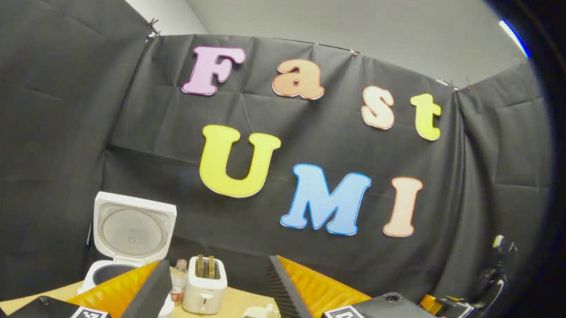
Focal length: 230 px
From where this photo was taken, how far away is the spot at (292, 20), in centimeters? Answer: 243.1 cm
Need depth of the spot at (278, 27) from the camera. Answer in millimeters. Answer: 2629 mm
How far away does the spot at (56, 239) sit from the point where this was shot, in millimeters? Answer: 592 mm
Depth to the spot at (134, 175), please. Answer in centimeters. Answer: 96.6 cm
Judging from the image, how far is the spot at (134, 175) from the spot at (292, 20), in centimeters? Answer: 278.8 cm
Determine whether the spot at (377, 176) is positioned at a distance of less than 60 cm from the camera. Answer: No
